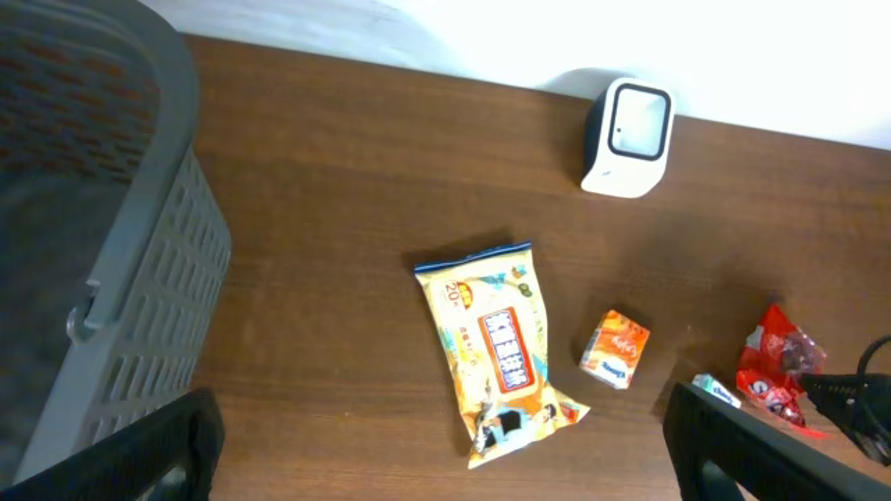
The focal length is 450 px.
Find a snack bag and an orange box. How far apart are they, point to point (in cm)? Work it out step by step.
Snack bag: pixel (481, 287), depth ≈ 50.0 cm
Orange box: pixel (614, 352), depth ≈ 51.6 cm
Difference in the image plane ≈ 17.2 cm
Depth difference = 51.6 − 50.0 = 1.6 cm
Total distance = √(difference in the image plane² + depth difference²) = √(17.2² + 1.6²) = 17.3 cm
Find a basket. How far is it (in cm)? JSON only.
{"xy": [98, 70], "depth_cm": 29.5}
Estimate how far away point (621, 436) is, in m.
0.518
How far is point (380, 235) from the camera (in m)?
0.529
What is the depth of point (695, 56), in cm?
54.7
